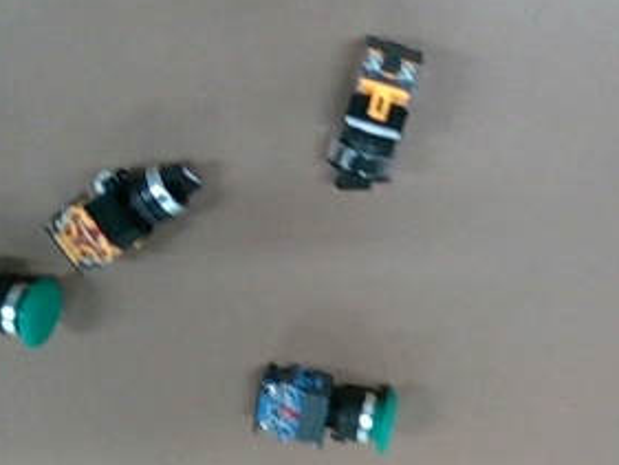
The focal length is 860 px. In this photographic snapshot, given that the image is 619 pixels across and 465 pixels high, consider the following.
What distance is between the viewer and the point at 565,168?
0.448 metres

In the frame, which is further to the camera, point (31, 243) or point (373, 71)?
point (31, 243)

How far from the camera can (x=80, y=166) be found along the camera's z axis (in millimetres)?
482

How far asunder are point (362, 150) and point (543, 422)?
0.207 metres

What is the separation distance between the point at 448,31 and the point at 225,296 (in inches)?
7.57

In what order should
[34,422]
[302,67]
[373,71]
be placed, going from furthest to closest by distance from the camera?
1. [34,422]
2. [302,67]
3. [373,71]

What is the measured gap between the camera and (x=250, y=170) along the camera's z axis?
1.545 ft

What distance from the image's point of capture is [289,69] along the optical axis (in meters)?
0.450

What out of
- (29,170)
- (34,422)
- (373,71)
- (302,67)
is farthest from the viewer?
(34,422)

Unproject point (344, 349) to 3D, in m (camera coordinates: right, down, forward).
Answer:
(0.022, 0.068, 0.501)

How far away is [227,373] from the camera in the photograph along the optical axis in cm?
51.4

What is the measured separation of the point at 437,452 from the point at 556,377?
0.088 m

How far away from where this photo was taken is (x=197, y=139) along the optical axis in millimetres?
469

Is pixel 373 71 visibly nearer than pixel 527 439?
Yes

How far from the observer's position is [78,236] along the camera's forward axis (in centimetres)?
46.7

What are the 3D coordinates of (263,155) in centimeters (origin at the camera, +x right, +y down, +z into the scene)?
(-2.3, -4.1, 46.7)

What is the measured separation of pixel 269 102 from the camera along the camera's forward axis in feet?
1.500

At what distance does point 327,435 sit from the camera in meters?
0.522

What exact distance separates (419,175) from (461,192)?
25mm

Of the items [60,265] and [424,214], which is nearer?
[424,214]

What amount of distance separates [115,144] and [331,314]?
147mm

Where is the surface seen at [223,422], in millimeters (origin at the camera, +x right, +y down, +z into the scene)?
(-50, 115, 526)

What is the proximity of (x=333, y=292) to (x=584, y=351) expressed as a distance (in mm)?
152
